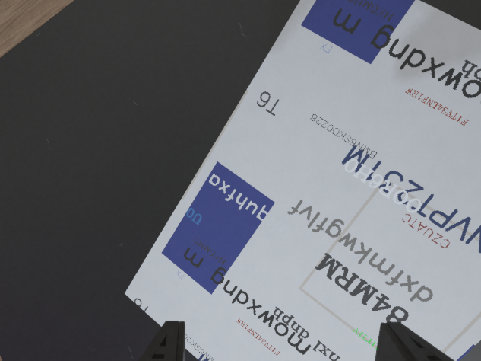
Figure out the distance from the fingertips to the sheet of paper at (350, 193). ~16.8 centimetres
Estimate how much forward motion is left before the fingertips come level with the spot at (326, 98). ~16.9 centimetres
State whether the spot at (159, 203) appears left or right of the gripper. left
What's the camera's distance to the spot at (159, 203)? ~33.6 centimetres
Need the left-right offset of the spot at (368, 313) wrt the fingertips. right: 8.8 centimetres
